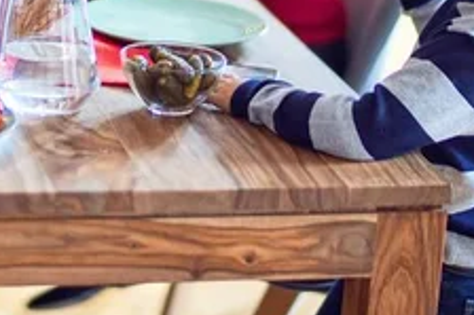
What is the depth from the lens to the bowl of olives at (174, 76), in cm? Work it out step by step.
Edges: (121, 64), (227, 64)
True size across the line of sight ≈ 12.0 cm
Apparent size = 227 - 121 = 106 px
Focal length ≈ 1520 px
Distance = focal length · true size / apparent size = 1520 · 12.0 / 106 = 172.1 cm
